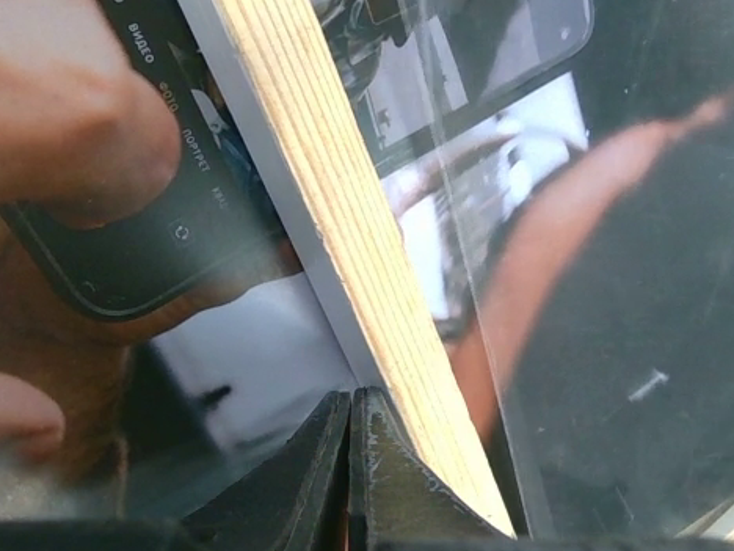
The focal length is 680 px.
Query: how far away is the spot at (130,372) from the camera in this shot
Result: 13.7 cm
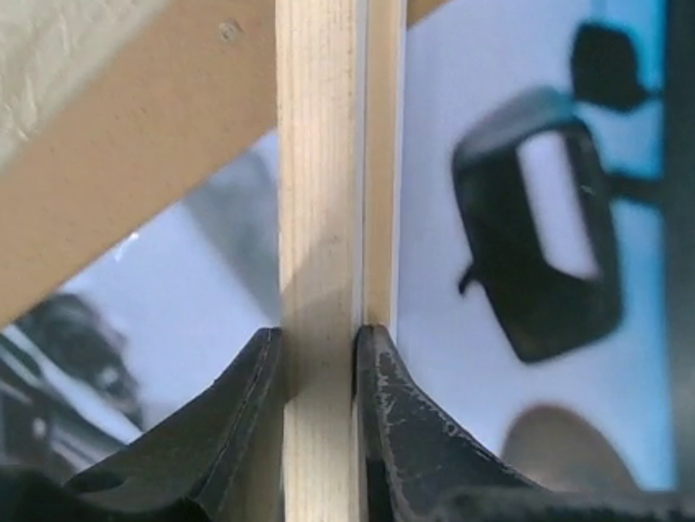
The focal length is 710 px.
Query: how far away is the spot at (163,202) from the camera in this shot
Result: 16.9 cm
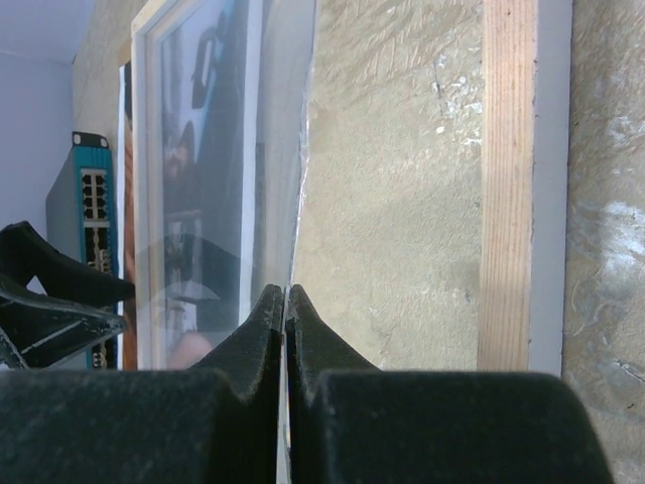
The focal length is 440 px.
Query: how far away is the spot at (414,146) from the camera in this shot
Result: 17.2 cm
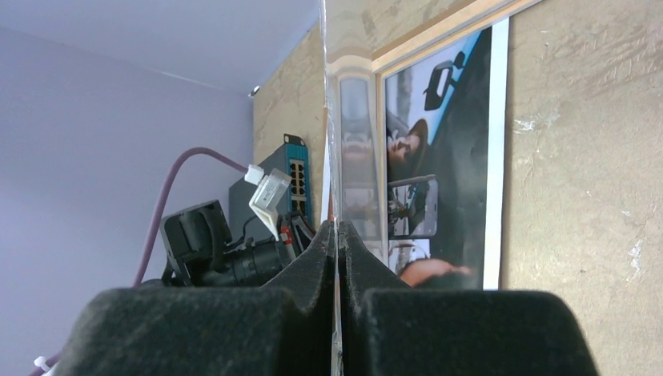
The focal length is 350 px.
Query: how far away is the spot at (608,174) from the camera in this shot
Result: 25.0 cm
